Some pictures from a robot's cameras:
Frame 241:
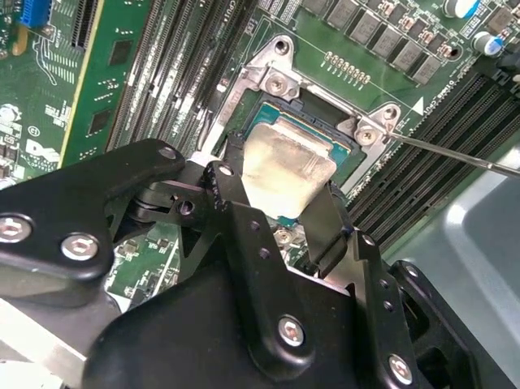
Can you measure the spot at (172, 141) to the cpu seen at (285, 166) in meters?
Roughly 0.054 m.
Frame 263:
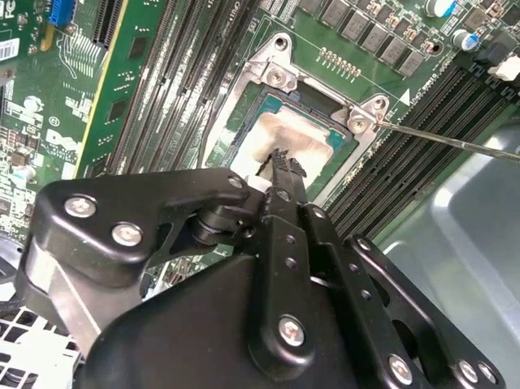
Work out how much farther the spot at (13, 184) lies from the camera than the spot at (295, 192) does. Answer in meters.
Roughly 0.047 m.
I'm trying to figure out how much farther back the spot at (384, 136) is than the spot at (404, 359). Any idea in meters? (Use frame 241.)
Roughly 0.074 m.
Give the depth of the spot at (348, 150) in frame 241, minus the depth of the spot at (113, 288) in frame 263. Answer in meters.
0.081 m.
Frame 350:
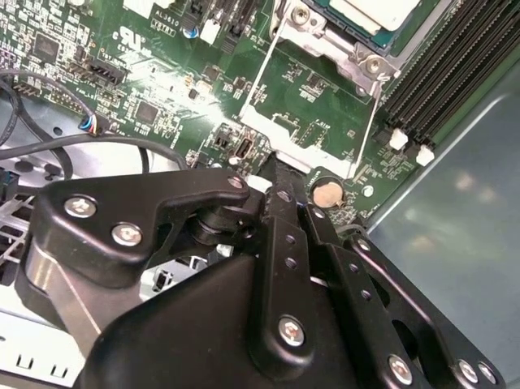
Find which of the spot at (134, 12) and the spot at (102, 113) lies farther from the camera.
The spot at (102, 113).
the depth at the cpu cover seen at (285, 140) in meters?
Roughly 0.195 m.
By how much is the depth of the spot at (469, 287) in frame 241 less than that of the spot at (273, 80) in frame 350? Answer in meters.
0.032 m.
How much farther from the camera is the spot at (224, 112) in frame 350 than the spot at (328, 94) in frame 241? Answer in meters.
0.052 m.
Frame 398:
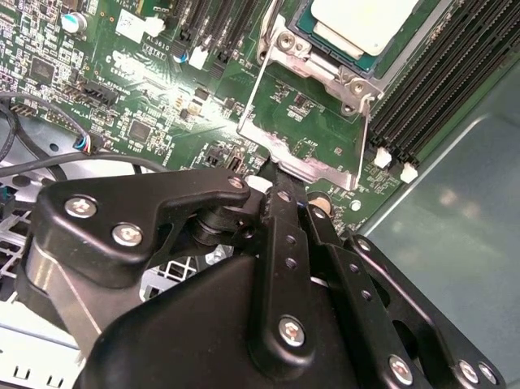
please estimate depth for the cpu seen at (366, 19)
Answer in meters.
Roughly 0.153 m.
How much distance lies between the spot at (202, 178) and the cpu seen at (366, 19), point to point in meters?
Roughly 0.114 m.
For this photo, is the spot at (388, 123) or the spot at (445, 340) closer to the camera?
The spot at (445, 340).
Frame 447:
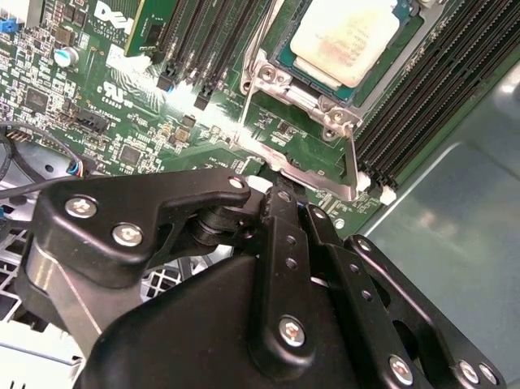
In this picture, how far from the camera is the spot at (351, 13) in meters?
Roughly 0.152 m.
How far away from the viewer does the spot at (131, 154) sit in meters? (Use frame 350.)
Roughly 0.216 m.
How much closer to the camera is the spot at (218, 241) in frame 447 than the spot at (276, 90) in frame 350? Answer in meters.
0.070 m.
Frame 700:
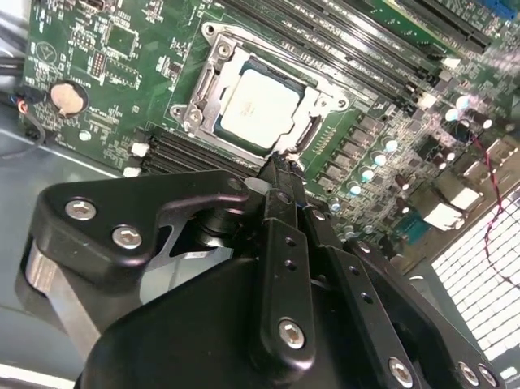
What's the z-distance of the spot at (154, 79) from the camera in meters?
Roughly 0.205 m.
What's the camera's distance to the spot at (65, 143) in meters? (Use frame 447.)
Roughly 0.198 m.
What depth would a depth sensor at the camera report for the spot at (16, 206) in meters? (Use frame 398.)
Roughly 0.206 m.
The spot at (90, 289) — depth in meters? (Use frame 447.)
Roughly 0.065 m.
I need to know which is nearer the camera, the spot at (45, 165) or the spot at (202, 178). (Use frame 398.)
The spot at (202, 178).
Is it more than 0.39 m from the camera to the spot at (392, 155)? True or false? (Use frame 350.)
False.
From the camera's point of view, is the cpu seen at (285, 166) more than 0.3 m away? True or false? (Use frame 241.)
False.
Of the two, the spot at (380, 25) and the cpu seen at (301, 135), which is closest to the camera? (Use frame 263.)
The spot at (380, 25).
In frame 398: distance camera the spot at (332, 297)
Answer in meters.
Roughly 0.089 m.
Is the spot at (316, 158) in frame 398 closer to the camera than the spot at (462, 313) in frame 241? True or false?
False.
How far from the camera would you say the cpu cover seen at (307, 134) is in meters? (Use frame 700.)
Roughly 0.219 m.
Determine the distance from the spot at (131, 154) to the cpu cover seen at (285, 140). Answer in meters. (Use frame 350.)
Roughly 0.104 m.
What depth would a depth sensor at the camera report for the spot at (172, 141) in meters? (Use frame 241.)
Roughly 0.150 m.
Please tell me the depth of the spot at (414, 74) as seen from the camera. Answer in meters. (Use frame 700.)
Roughly 0.197 m.
